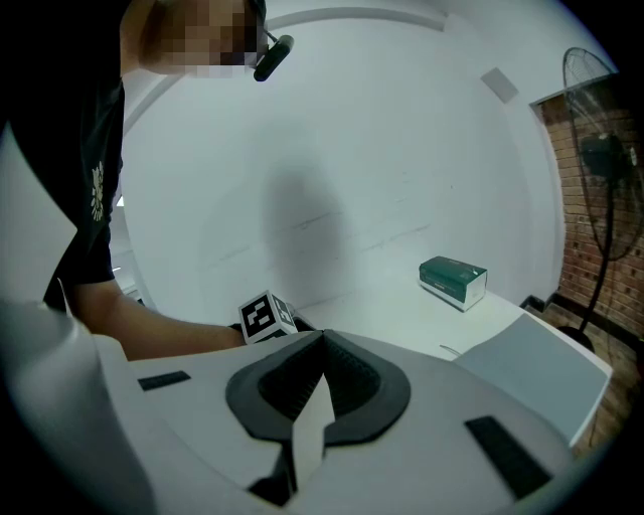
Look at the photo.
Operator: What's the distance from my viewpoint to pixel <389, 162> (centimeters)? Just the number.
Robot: 45.5
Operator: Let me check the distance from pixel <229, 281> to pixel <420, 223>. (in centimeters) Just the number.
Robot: 76.4
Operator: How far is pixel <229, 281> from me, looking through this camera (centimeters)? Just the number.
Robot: 55.2
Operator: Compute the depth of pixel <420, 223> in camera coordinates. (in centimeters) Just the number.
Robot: 49.5
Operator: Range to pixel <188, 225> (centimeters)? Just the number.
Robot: 50.4
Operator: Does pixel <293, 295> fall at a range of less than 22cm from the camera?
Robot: Nope.
